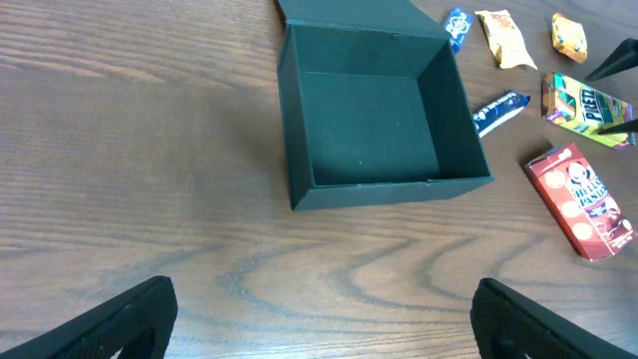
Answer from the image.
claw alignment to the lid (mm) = right: 67, up: 80
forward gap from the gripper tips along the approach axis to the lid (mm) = 368
